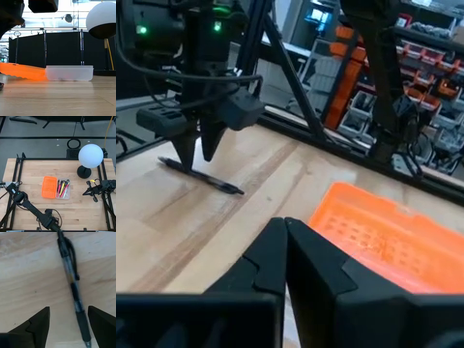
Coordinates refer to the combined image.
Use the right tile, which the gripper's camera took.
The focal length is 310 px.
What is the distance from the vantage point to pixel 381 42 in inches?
21.04

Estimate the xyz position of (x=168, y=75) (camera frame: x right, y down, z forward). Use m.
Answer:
(-0.141, -0.114, 0.348)

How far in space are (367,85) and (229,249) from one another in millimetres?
2438

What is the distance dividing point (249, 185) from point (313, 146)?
288 millimetres

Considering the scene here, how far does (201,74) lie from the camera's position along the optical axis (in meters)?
0.360

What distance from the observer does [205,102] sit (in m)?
0.377

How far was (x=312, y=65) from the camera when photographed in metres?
2.963

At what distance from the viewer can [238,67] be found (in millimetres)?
718

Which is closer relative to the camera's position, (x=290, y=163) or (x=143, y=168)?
(x=143, y=168)

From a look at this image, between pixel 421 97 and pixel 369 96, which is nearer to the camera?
pixel 421 97

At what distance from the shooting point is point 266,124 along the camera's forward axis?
74.9 centimetres

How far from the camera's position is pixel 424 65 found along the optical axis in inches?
83.62

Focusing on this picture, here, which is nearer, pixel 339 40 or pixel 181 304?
pixel 181 304

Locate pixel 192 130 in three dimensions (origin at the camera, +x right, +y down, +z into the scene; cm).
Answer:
(-12.5, -5.7, 39.0)

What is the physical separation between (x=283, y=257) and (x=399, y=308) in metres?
0.040

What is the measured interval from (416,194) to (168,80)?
1.732 ft

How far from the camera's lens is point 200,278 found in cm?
29.4
